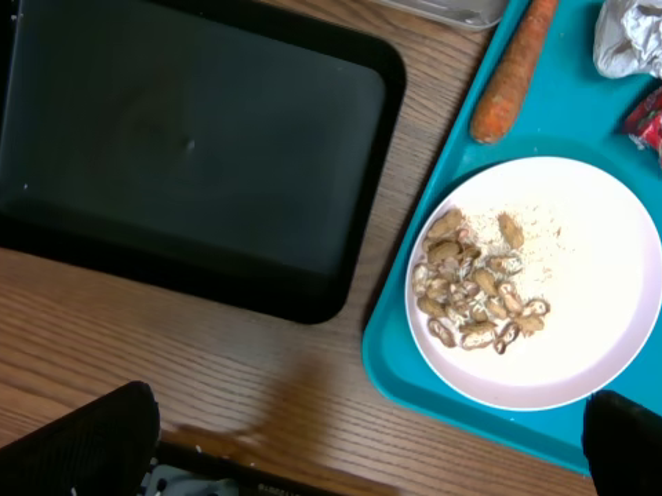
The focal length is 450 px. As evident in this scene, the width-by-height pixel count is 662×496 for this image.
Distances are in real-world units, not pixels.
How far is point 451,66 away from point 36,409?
399 mm

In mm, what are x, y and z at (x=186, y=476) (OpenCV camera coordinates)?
(-106, 169, 340)

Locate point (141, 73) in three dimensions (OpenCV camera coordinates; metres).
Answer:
(-0.126, -0.117, 0.311)

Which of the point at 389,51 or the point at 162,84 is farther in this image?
the point at 162,84

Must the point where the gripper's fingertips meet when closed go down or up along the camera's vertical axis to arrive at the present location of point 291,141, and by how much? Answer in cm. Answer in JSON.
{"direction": "up", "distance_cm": 10.8}

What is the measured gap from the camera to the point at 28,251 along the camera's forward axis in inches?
12.74

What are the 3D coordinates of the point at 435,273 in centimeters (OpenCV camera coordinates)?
(7.5, 1.8, 31.5)

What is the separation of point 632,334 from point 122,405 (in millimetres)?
351

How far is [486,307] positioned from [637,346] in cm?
11.9

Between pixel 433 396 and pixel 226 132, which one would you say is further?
pixel 433 396

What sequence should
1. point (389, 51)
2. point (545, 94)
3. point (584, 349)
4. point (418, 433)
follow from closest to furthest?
point (389, 51)
point (545, 94)
point (584, 349)
point (418, 433)

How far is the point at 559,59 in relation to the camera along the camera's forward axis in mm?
295

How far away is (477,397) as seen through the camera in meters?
0.328

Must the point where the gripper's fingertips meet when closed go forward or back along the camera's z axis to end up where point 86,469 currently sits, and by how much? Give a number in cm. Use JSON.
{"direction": "back", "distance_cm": 1.8}

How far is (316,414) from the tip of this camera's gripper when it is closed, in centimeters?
27.5

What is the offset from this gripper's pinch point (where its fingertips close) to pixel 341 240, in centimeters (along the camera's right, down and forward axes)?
(0.0, -4.0, 23.0)

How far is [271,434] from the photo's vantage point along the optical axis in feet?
1.170

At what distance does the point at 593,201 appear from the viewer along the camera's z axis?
0.301 metres

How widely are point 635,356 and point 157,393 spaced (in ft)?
1.187

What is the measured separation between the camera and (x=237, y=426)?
14.02 inches

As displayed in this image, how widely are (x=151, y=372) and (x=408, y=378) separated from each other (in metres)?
0.197

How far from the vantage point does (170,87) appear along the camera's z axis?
312mm

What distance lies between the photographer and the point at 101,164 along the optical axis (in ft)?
1.062

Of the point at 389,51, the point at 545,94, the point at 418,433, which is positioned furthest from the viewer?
the point at 418,433

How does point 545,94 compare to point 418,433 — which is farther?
point 418,433

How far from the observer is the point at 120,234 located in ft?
1.090

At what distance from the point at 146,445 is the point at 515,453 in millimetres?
341
